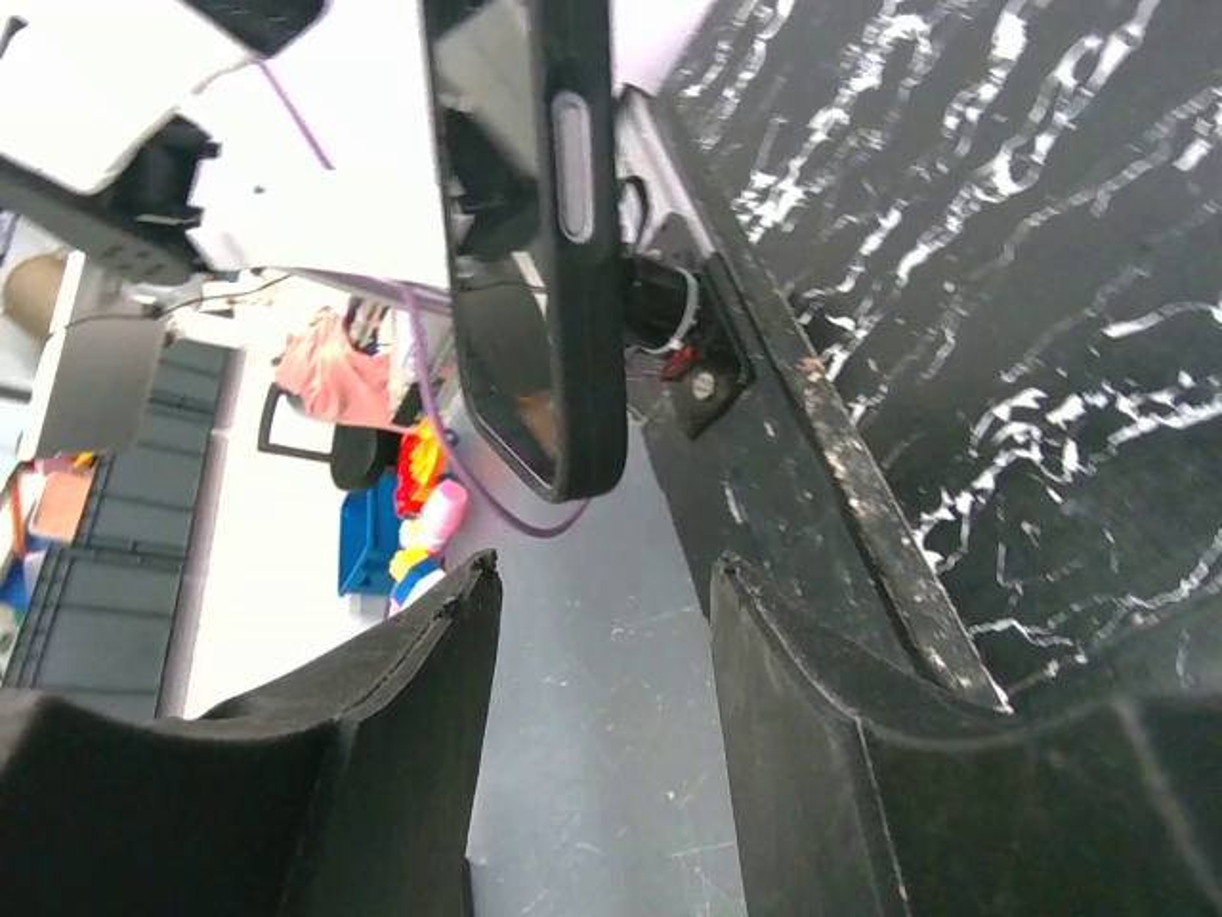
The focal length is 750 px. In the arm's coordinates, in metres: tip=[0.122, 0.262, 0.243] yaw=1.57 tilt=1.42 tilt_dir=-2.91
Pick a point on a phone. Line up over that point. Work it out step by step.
Phone: pixel (520, 67)
Where the gripper would land: (1143, 671)
Gap right in the image ~ 0.054 m, ignoring height (the point only appears left of the landing spot because of the viewpoint)
Gap up in the image ~ 0.051 m
Image right, in the arm's axes = (cos(yaw), sin(yaw)) = (cos(1.57), sin(1.57)) = (0.001, 1.000)
Image up, in the arm's axes = (-sin(yaw), cos(yaw)) = (-1.000, 0.001)
Move = gap right * image right + gap up * image up = 0.054 * (0.001, 1.000) + 0.051 * (-1.000, 0.001) = (-0.051, 0.054) m
Goal = tip + move = (0.122, 0.262) + (-0.051, 0.054) = (0.071, 0.316) m
Length of the move = sqrt((-0.051)**2 + 0.054**2) = 0.074 m
Already lined up (within 0.02 m)? 0.074 >= 0.02, so no
